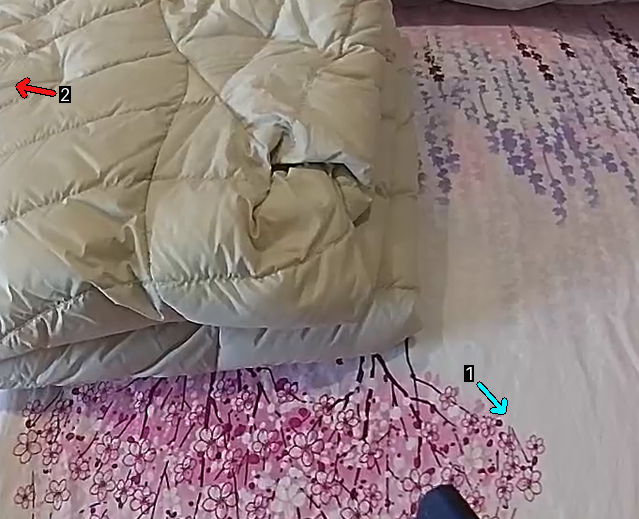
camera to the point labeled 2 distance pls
28.6 centimeters
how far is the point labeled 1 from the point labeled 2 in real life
30.5 centimeters
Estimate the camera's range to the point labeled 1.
25.3 centimeters
